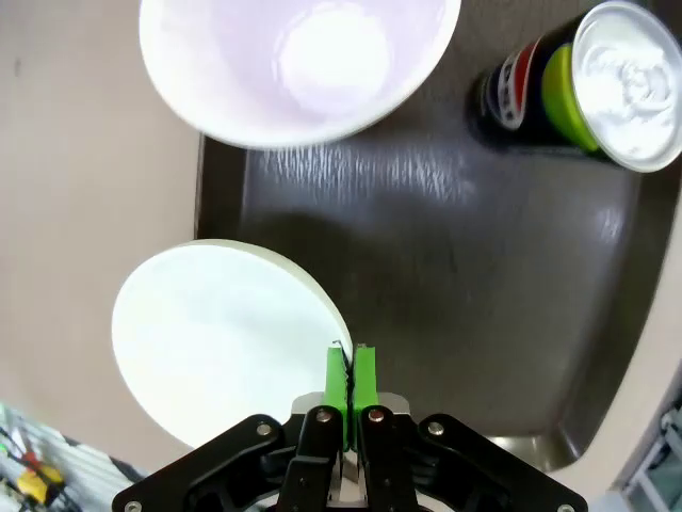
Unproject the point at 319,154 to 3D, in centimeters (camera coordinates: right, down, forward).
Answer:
(-1.5, -6.1, 20.8)

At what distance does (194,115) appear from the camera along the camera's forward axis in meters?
0.101

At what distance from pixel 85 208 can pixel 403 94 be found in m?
0.241

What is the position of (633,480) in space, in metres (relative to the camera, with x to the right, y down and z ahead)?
(1.497, 1.125, 1.383)

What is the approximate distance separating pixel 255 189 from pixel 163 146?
6.8cm

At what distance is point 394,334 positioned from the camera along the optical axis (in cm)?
23.6

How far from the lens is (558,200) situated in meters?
0.205

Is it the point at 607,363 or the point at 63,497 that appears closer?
the point at 607,363

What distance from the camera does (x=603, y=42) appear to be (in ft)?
0.258

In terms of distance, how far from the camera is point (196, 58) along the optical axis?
11.6cm

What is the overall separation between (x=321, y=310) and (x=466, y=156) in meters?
0.116

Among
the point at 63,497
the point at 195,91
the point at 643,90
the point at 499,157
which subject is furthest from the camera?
the point at 63,497

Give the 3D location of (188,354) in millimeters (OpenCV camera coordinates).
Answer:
(-83, 47, 187)

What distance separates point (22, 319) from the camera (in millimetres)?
263

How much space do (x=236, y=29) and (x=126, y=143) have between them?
4.80 inches

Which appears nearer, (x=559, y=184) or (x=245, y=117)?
(x=245, y=117)

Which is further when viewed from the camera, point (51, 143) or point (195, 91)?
point (51, 143)

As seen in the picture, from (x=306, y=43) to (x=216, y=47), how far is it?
7.5 cm

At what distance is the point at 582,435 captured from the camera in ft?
0.777

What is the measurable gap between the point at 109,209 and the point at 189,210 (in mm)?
64

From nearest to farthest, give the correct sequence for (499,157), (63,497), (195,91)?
(195,91)
(499,157)
(63,497)

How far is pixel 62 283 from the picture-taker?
24.8cm

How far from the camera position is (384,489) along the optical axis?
81 mm
